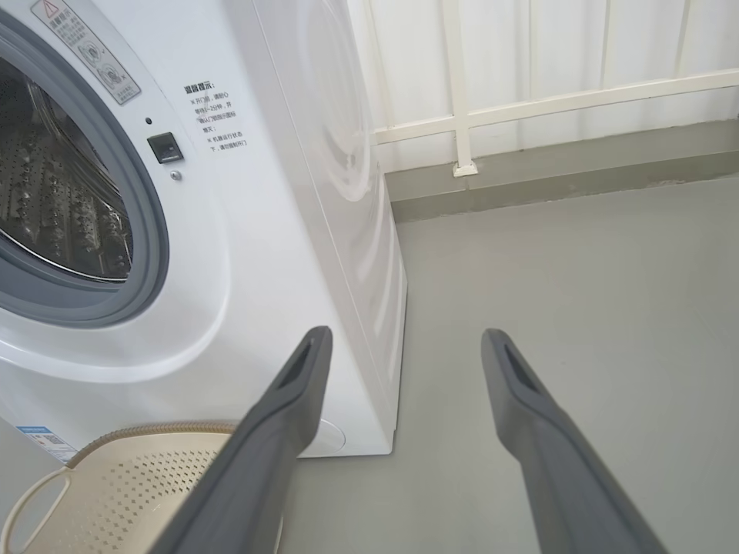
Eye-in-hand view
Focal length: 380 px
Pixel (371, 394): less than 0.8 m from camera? Yes.
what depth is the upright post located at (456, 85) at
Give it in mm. 971 mm.
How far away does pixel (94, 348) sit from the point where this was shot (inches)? 18.8 in.
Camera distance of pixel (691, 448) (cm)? 43.2 cm.
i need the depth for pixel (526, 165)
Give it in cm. 106.1 cm.
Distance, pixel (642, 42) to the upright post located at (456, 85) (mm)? 464 mm.
